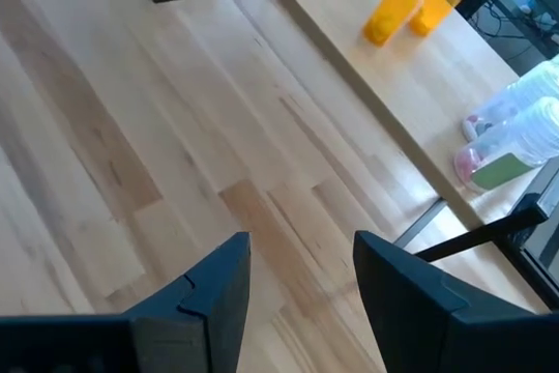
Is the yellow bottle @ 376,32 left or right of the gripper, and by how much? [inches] The left-right offset of the yellow bottle @ 376,32 with respect to the end effector is 2.6 in right.
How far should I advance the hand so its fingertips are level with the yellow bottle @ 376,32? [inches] In the gripper's forward direction, the gap from the tips to the yellow bottle @ 376,32 measures 7.2 in.
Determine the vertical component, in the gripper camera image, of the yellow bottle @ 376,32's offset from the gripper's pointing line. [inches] In the eye-in-hand camera, the up/down gap between the gripper's aim and the yellow bottle @ 376,32 is 3.0 in up.
